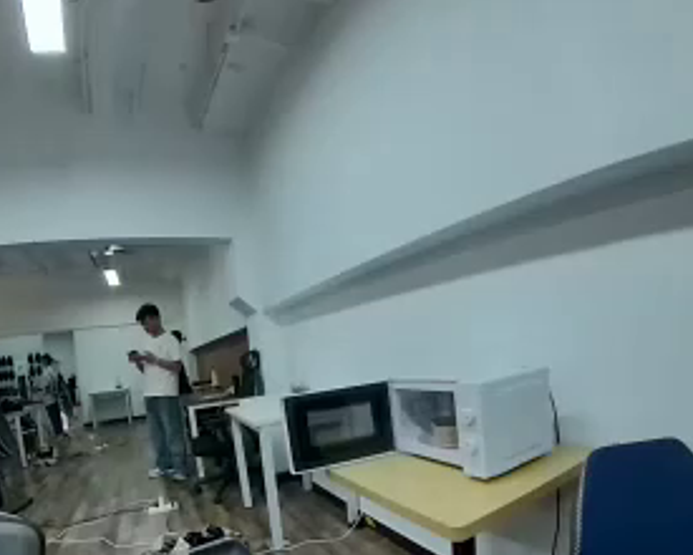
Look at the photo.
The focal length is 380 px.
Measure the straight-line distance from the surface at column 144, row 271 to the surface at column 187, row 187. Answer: About 3.40m
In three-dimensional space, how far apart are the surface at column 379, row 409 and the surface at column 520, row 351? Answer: About 0.51m
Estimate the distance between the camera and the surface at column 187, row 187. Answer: About 3.19m
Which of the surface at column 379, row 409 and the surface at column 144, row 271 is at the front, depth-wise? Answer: The surface at column 379, row 409
